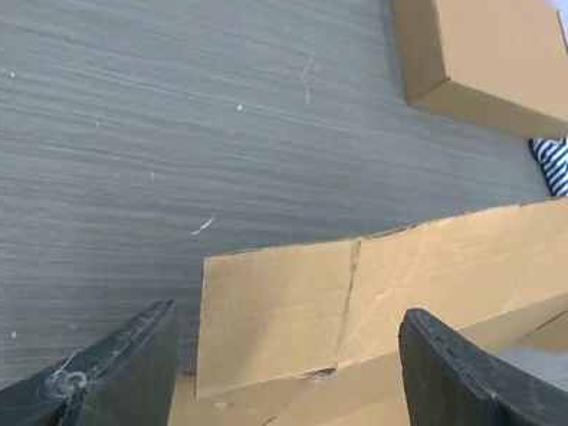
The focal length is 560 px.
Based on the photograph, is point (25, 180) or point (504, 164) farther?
point (504, 164)

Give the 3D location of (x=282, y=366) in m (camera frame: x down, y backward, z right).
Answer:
(0.057, -0.205, -0.001)

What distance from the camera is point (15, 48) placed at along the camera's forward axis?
0.418 metres

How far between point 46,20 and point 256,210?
0.719ft

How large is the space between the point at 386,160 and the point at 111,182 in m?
0.290

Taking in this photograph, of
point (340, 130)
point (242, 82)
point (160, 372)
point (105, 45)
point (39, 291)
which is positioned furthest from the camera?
point (340, 130)

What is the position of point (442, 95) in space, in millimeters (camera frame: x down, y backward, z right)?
(-128, -622, 174)

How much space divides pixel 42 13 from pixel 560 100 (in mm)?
594

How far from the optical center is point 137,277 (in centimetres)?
40.9

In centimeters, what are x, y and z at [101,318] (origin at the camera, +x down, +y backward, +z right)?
(7.3, -38.6, -12.6)

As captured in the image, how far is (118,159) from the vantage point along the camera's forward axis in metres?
0.433

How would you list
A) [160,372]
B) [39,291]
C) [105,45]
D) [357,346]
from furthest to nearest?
1. [105,45]
2. [39,291]
3. [357,346]
4. [160,372]

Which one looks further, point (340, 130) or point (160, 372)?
point (340, 130)

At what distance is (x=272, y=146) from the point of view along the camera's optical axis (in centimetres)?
51.6

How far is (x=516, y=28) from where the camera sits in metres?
0.702

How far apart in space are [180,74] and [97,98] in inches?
3.14

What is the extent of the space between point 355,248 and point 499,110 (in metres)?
0.526

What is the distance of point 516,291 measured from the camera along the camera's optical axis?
0.894 feet

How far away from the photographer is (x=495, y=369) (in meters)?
0.096

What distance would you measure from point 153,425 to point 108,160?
1.101 ft

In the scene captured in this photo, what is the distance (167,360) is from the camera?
0.135m

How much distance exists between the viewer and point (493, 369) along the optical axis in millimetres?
96

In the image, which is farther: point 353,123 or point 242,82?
point 353,123
